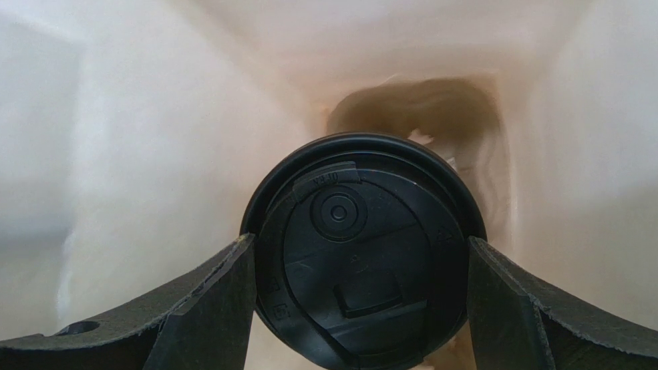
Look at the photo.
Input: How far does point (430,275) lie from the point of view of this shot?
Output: About 0.136 m.
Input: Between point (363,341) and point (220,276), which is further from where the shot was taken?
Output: point (363,341)
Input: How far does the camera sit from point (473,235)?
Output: Depth: 0.138 m.
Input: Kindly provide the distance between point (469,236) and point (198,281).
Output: Close to 0.083 m.
